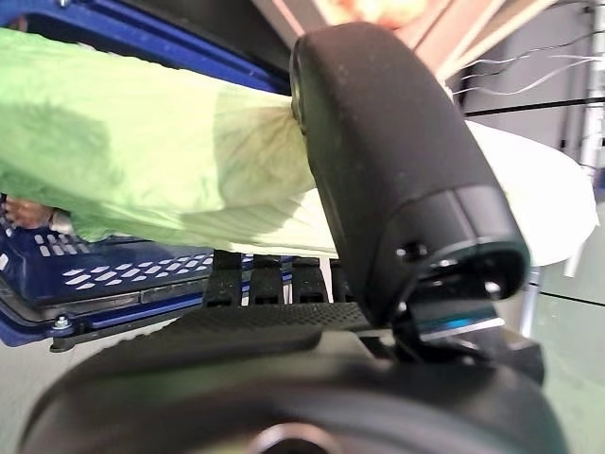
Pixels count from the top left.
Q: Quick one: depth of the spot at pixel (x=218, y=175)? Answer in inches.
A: 3.7
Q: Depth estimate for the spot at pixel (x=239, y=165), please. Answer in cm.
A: 9.5
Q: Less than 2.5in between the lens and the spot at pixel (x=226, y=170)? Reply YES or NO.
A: NO
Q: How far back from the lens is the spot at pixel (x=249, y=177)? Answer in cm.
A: 9.4
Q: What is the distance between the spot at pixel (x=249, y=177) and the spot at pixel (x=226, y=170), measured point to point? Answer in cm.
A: 0.7
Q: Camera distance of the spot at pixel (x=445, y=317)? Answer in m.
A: 0.056
